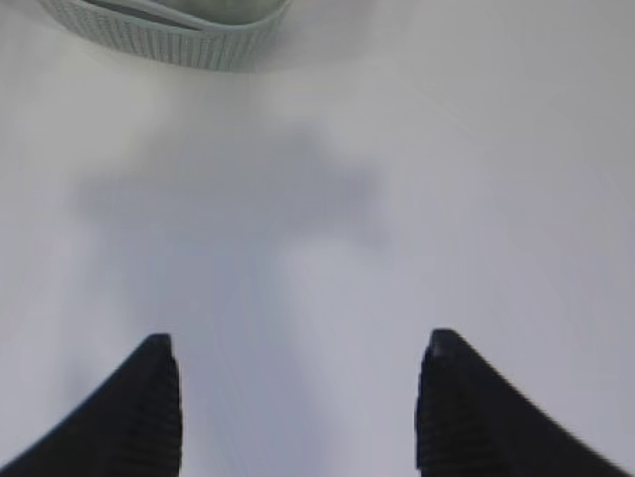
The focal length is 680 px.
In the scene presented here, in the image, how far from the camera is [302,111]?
426mm

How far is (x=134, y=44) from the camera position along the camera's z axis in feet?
1.238

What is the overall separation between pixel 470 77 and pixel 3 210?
29.9 centimetres

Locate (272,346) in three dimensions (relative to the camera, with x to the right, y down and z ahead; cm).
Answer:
(-2.6, 6.2, 39.9)

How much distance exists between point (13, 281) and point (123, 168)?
87mm

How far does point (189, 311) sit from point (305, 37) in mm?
187

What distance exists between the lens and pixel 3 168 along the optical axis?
1.271 ft

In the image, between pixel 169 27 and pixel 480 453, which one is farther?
pixel 169 27

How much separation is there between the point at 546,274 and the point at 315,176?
15.8 centimetres

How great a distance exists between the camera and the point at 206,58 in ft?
1.260

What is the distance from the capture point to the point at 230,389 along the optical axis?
1.282ft

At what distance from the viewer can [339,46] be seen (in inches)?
17.24

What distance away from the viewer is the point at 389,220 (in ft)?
1.394

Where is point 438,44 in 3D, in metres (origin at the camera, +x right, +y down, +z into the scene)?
(0.080, -0.129, 0.451)

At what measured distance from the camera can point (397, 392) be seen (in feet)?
1.339

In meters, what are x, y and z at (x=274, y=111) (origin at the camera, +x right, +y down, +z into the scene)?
(-0.027, -0.079, 0.423)

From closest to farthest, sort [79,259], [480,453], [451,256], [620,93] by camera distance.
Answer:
[480,453]
[79,259]
[451,256]
[620,93]

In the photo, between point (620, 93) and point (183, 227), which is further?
point (620, 93)

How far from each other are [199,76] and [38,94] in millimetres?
94

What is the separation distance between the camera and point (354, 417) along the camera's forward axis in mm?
401

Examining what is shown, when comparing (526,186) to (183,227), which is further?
(526,186)

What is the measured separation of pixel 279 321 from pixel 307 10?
199 millimetres

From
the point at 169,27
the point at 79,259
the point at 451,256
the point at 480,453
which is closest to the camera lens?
the point at 480,453
